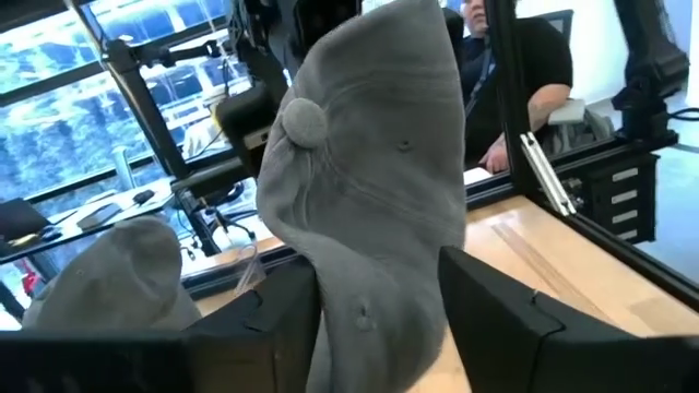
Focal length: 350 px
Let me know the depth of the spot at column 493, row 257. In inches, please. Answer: 20.2 inches.
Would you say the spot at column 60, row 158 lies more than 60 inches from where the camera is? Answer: Yes.
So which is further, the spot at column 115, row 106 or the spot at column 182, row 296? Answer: The spot at column 115, row 106.
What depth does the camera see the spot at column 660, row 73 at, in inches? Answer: 22.6 inches.
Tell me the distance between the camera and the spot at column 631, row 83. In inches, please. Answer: 23.8 inches.
